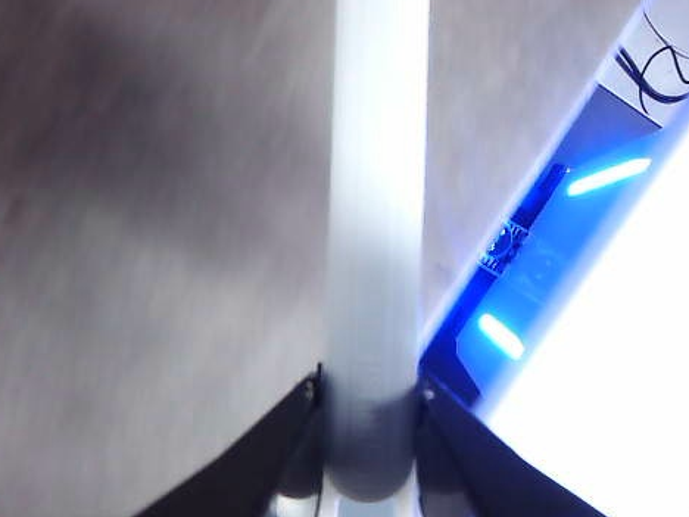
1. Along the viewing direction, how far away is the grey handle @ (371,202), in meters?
~0.111 meters
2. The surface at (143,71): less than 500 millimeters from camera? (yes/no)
yes
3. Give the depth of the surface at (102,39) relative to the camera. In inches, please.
~9.5 inches
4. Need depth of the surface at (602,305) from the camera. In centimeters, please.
~25.9 centimeters
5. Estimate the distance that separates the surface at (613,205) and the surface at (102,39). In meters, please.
~0.205 meters
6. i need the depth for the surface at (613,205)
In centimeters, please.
~27.1 centimeters
